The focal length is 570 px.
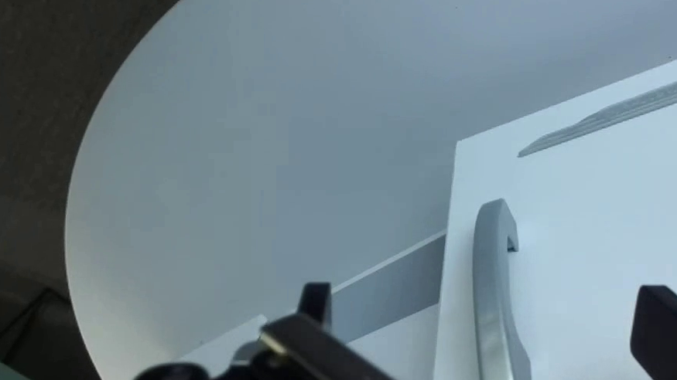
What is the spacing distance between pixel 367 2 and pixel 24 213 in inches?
60.31

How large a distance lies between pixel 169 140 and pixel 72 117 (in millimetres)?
1059

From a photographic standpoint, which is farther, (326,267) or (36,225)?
(36,225)

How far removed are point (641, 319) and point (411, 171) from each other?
345 millimetres

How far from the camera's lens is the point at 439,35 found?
440 millimetres

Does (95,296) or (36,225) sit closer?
(95,296)

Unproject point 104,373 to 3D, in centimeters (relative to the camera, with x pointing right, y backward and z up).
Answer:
(-30.3, -74.7, -23.9)

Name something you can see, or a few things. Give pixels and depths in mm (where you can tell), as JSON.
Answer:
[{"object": "grey handle", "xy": [500, 314]}, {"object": "round white table", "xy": [212, 135], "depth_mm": 529}]

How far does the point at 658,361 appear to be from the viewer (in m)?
0.14

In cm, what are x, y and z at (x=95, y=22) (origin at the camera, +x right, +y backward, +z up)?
(-53.6, -132.6, 37.1)

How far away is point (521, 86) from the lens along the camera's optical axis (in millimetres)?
440

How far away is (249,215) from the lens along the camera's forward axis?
1.840 feet

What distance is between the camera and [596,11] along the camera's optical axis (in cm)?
40.7

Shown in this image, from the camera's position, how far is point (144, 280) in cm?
64.3

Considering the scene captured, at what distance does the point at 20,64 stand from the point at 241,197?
44.77 inches

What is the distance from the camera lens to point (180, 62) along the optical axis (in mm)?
503

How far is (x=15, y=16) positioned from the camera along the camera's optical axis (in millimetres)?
1368

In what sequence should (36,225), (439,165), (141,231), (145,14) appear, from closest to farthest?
(439,165) → (141,231) → (145,14) → (36,225)
